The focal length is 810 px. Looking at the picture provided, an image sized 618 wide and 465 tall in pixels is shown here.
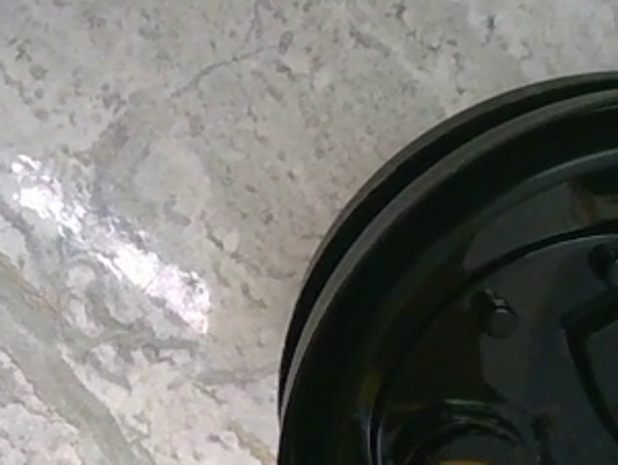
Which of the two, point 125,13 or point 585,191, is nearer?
point 585,191

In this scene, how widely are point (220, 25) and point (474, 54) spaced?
40 mm

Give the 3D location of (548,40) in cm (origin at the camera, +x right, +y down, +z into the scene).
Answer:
(3.7, -2.9, 12.1)

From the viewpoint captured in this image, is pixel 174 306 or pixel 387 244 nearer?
pixel 387 244

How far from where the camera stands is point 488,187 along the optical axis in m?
0.091

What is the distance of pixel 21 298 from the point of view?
0.138 meters

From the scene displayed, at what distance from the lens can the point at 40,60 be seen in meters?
0.128

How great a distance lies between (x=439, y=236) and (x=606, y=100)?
0.078ft

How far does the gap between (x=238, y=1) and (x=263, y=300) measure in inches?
1.91

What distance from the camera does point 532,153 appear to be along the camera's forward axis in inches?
3.52

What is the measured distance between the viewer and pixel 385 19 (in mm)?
123

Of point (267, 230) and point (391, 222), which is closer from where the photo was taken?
point (391, 222)

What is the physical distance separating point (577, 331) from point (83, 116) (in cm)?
8.2

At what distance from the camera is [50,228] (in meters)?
0.135

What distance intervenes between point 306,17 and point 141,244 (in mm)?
46

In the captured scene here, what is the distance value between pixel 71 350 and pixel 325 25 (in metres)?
0.069

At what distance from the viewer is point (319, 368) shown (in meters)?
0.096

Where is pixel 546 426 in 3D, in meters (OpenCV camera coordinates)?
(0.033, 0.027, 0.112)

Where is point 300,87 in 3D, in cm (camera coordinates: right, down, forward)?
(-0.1, -2.3, 12.6)

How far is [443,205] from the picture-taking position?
0.303 ft

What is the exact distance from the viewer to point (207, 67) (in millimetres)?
126
